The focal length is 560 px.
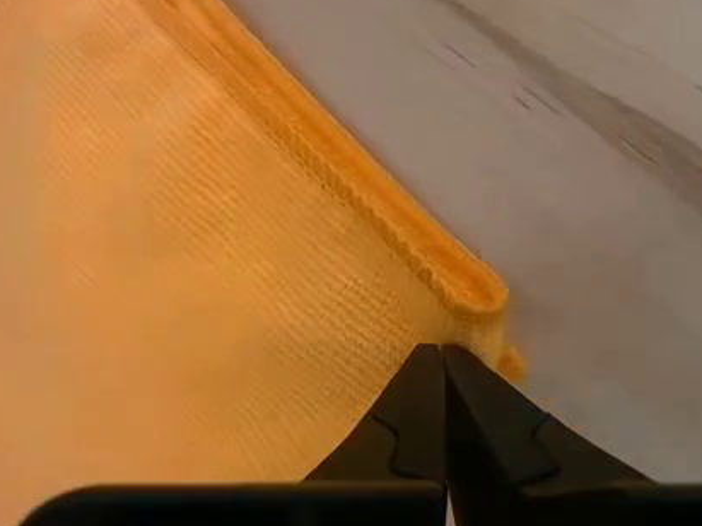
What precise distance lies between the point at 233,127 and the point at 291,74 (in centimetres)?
1.9

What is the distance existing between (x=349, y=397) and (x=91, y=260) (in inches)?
3.17

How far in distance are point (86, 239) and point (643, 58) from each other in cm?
14.3

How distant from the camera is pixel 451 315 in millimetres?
118

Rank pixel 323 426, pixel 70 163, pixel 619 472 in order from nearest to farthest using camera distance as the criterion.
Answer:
pixel 619 472, pixel 323 426, pixel 70 163

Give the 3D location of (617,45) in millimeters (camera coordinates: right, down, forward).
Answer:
(56, -46, 112)

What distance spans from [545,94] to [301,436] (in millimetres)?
95

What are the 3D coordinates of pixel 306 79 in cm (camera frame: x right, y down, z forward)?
(-1.1, -4.5, 13.9)

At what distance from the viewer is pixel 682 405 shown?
10.7 cm

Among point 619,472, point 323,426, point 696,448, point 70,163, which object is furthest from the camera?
point 70,163

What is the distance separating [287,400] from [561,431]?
0.076 metres

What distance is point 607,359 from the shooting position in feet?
0.367

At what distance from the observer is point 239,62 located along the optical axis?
0.454 ft

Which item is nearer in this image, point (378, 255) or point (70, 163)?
point (378, 255)

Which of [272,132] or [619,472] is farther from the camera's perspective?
[272,132]

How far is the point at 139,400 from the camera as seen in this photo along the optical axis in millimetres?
148

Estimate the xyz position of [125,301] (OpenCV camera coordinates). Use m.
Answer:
(-0.059, 0.010, 0.150)

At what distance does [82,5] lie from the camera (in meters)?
0.154

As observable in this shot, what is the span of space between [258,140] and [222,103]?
0.014m

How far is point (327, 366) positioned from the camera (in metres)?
0.128

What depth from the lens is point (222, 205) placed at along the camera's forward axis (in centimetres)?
13.9

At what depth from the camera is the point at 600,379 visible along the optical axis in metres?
0.112
